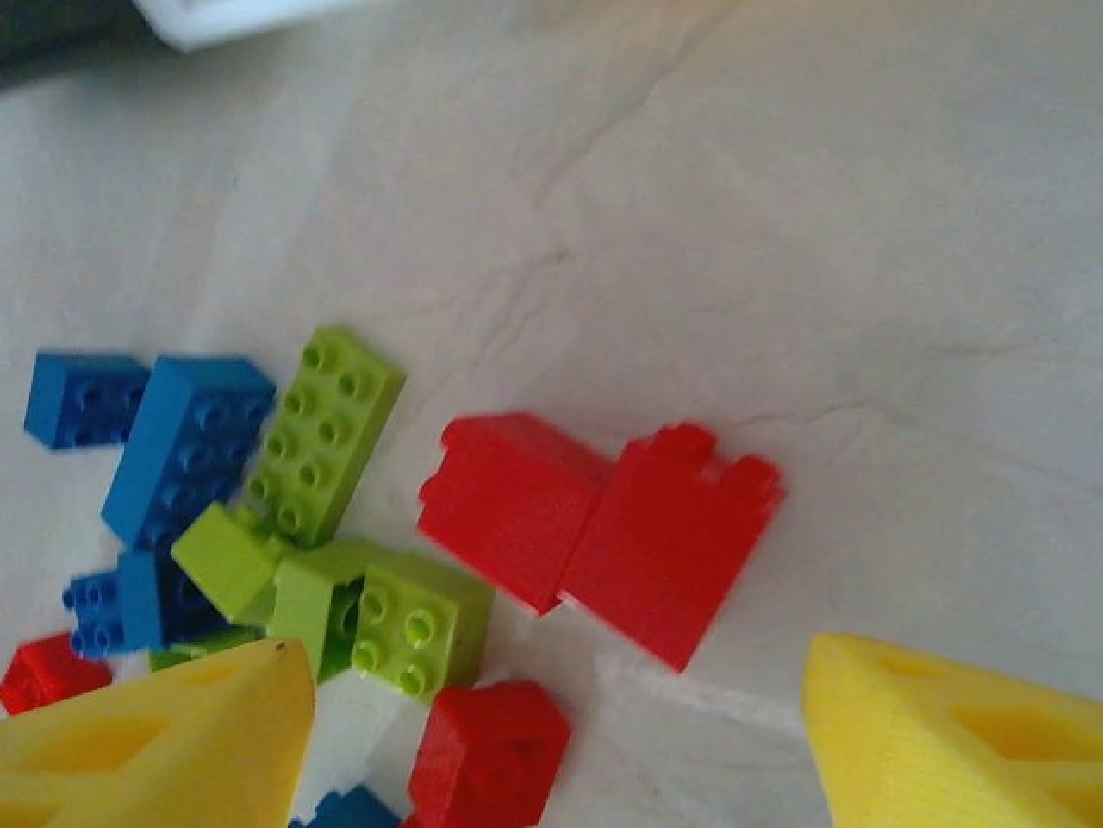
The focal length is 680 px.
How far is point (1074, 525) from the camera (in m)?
0.131
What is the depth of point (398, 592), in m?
0.184
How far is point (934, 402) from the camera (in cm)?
14.1
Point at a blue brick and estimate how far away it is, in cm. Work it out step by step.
Pixel: (87, 395)
Edges: (85, 445), (88, 354)
Apparent size = sqrt((88 - 85)**2 + (445 - 354)**2) = 91 px
Actual size ~ 3.3 cm
Depth = focal length * actual size / apparent size = 680 * 3.3 / 91 = 24.7 cm
